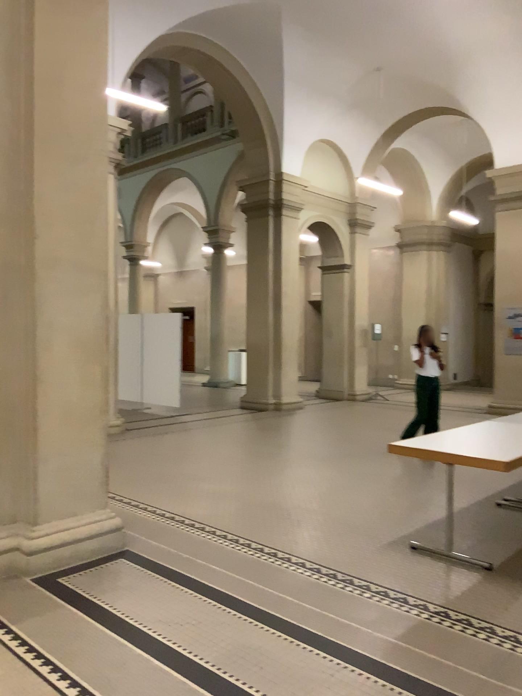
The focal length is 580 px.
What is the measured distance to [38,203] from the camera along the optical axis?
3.81 meters

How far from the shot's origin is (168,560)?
3.86 m

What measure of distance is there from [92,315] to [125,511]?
168cm

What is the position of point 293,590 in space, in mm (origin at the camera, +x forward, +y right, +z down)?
(3436, 187, 1444)

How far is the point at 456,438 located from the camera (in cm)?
456

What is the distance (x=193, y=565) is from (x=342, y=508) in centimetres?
157

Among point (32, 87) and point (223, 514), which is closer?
point (32, 87)

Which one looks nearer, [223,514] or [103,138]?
[103,138]

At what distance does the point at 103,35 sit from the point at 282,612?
3887mm

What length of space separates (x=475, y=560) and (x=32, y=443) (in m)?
3.01

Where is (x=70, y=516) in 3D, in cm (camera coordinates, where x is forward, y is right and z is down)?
(392, -129, 115)

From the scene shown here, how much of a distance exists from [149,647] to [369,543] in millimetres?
1879

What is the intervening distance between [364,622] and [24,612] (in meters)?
1.82

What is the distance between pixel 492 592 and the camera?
11.1 ft

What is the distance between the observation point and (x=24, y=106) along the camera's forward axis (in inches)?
149

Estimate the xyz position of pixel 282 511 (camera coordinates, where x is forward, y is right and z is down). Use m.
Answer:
(4.80, 0.17, 1.37)

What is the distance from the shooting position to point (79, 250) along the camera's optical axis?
3.90 meters

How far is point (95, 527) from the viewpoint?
155 inches

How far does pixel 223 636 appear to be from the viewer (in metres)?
2.90

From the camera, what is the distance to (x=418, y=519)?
462 centimetres
